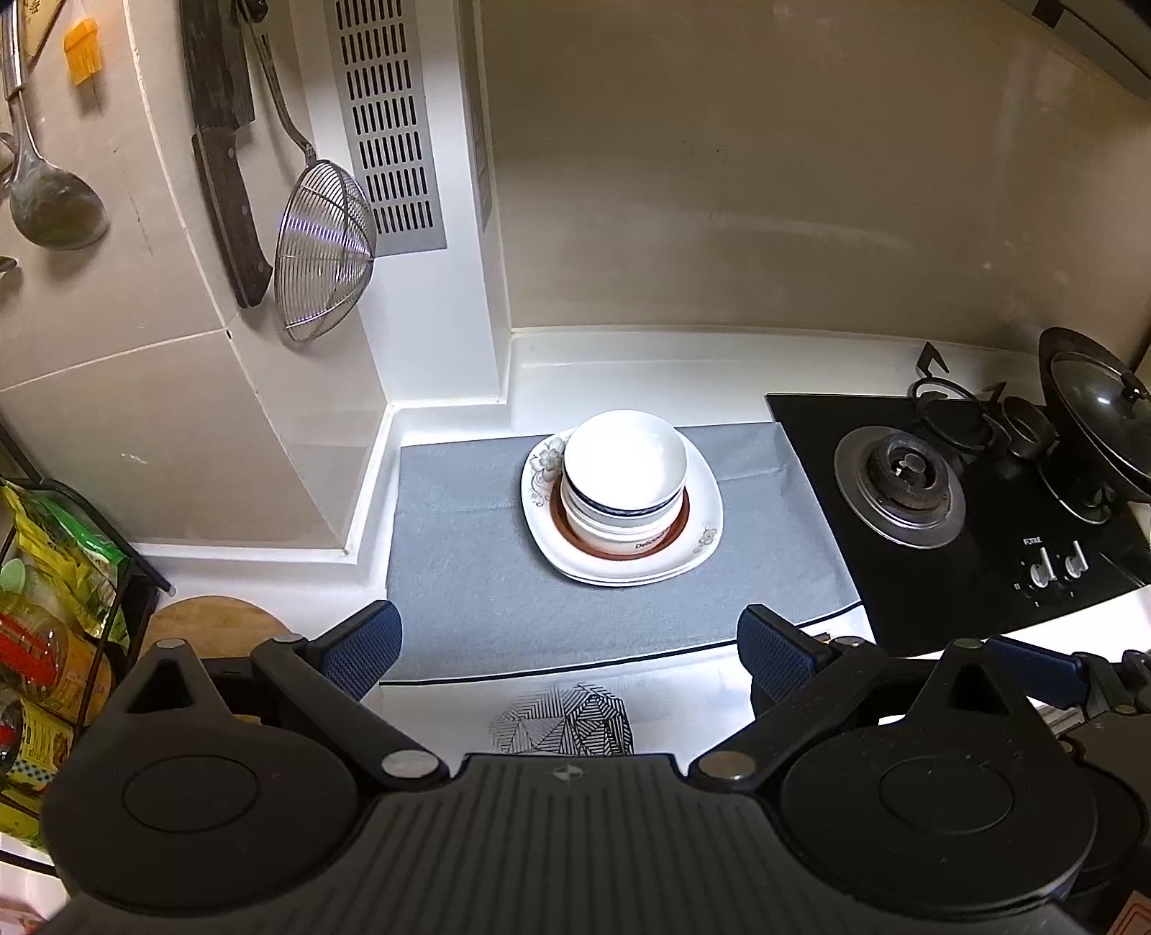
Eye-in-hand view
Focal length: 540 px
Operator: How much is the width of the white bowl at <625, 462>?
(A) 117 millimeters (B) 39 millimeters (C) 23 millimeters (D) 68 millimeters
Robot: (A)
Operator: Is the stove burner at <893, 478> nearer the camera than the white bowl at <625, 462>, or is it the reverse?
(A) the white bowl (B) the stove burner
Robot: (A)
Operator: Compute the norm of the vector from the flowered white plate at <697, 540> to the white bowl at <625, 462>.
(A) 72 millimeters (B) 43 millimeters (C) 121 millimeters
Robot: (C)
Operator: What distance is there between the wooden cutting board at <221, 628> and the stove burner at <893, 478>?
(A) 432 millimeters (B) 2982 millimeters (C) 822 millimeters (D) 1566 millimeters
Robot: (C)
